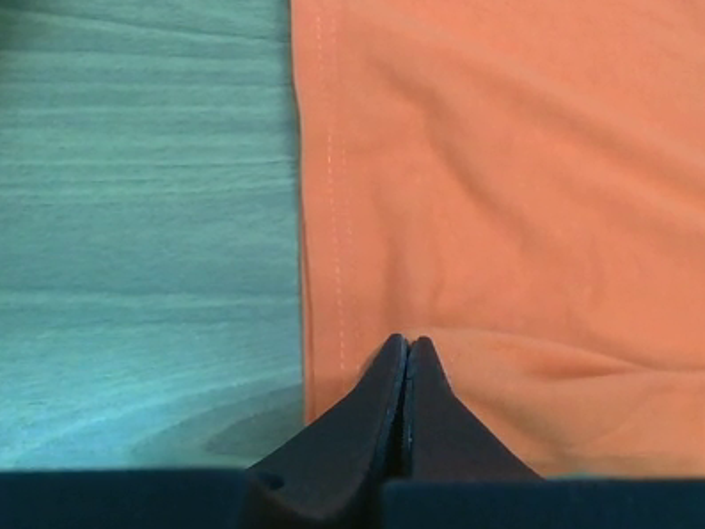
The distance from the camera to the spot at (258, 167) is 266 millimeters.
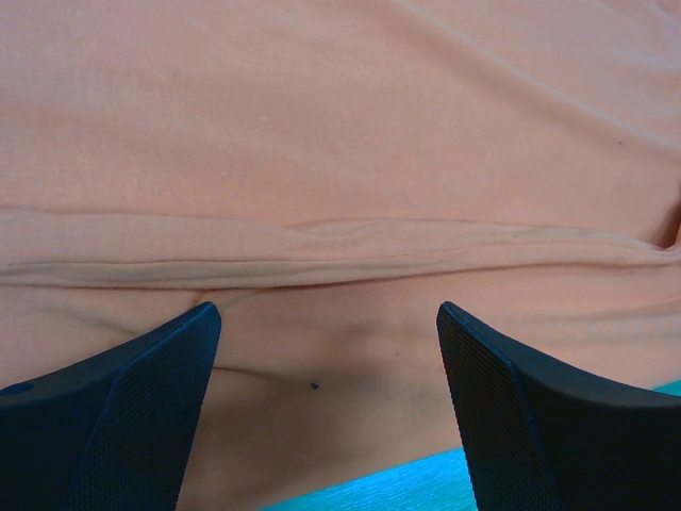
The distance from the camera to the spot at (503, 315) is 204 millimeters.
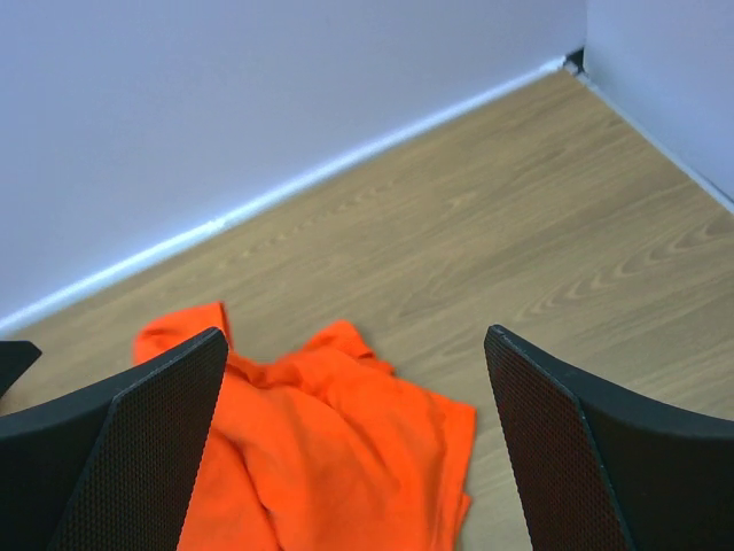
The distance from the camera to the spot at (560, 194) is 465 millimeters.
